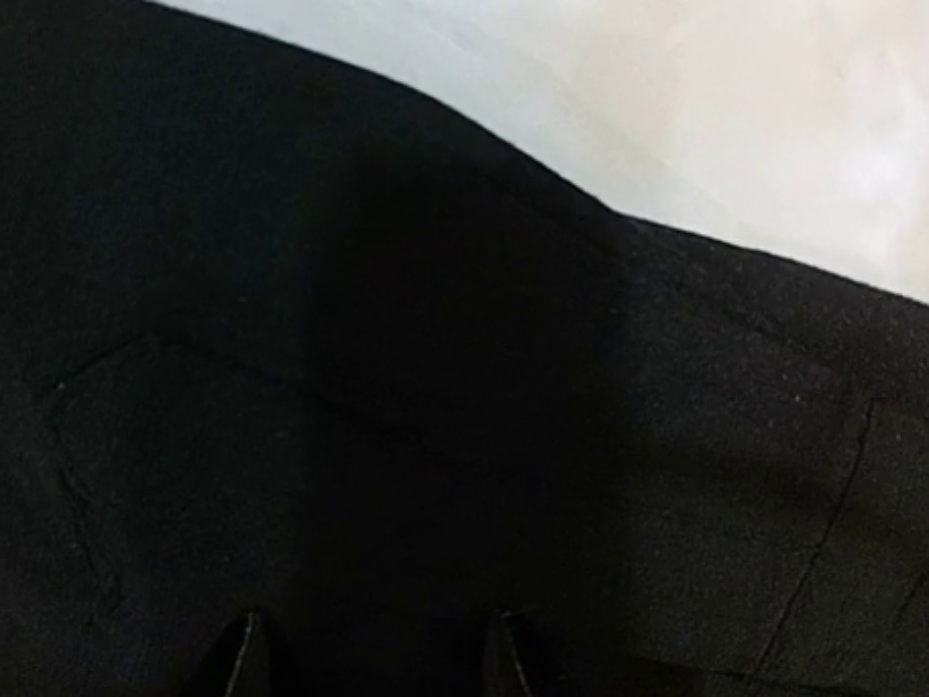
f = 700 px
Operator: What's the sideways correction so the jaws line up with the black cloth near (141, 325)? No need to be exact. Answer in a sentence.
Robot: I need to move sideways to line up with the black cloth, and the move is 33mm to the left.
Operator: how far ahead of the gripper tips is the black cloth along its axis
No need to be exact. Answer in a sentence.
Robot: Along the gripper's pointing direction, the black cloth lies ahead of the fingertips by 20mm.
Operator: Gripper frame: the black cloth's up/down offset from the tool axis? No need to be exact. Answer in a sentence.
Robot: In the gripper's frame, the black cloth sits relative to its pointing line, up or down, at 44mm up.
